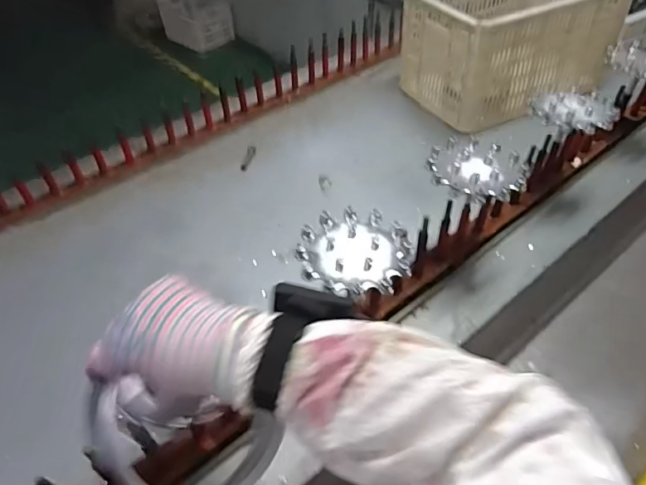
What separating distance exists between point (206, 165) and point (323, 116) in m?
0.331

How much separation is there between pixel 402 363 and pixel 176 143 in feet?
3.075

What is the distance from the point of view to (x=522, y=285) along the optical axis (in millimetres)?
809

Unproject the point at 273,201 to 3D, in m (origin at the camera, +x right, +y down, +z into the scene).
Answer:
(-0.103, -0.085, 0.981)

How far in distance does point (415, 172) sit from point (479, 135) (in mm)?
222

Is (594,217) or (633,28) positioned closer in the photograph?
(594,217)

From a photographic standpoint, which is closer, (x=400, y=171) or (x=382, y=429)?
(x=382, y=429)

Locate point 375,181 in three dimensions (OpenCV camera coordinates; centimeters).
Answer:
(11.0, -13.1, 102.2)

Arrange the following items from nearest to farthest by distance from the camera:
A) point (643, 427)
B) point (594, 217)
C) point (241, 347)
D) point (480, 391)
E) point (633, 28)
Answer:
point (480, 391) < point (241, 347) < point (643, 427) < point (594, 217) < point (633, 28)

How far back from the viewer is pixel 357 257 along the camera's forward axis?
2.051ft

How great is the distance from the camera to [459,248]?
82.8 cm

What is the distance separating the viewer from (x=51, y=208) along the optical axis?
3.232 feet

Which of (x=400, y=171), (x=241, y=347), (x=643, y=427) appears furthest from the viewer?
(x=400, y=171)

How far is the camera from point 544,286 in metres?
0.867

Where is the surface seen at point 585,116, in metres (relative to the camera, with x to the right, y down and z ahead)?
(0.448, -0.217, 0.824)

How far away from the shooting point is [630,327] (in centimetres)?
102.0

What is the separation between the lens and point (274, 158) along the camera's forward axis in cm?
107.3

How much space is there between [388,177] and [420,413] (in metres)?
0.766

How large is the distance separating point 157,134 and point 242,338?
2.788 ft

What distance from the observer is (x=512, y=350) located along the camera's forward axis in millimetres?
926

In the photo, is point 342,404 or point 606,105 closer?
point 342,404

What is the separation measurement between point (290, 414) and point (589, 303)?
96.6cm

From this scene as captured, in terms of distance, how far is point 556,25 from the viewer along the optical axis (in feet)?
3.452
